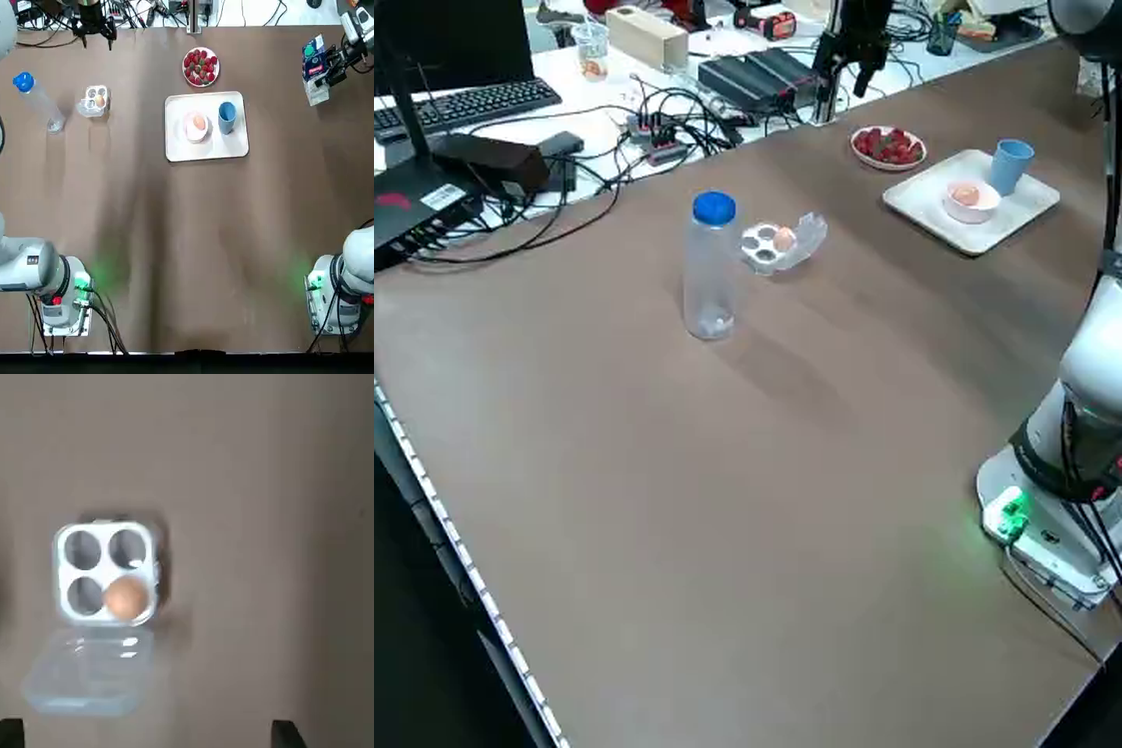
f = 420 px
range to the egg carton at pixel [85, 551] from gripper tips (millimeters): 304
